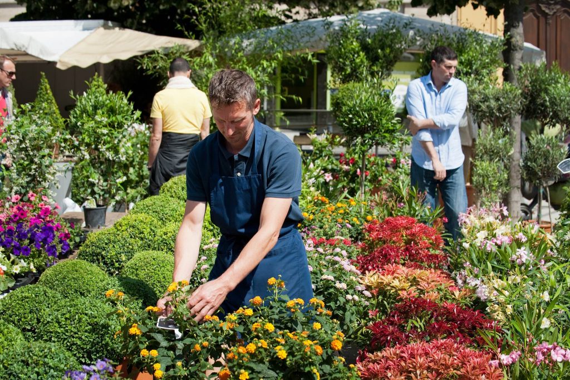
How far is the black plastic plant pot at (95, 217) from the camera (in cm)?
655.9
